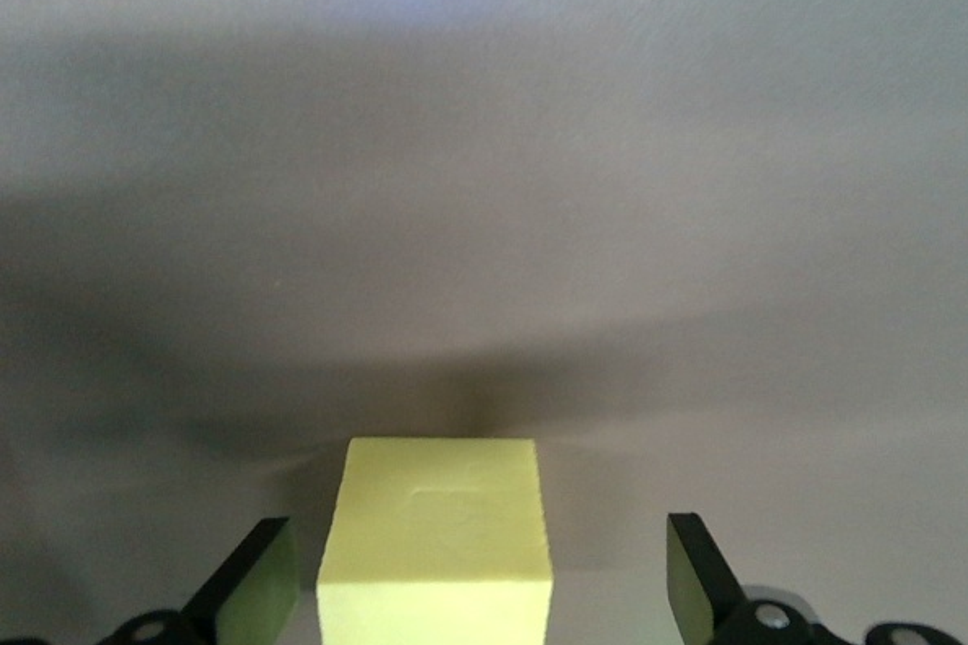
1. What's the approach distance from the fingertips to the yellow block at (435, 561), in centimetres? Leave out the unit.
0.7
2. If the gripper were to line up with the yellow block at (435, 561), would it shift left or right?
left
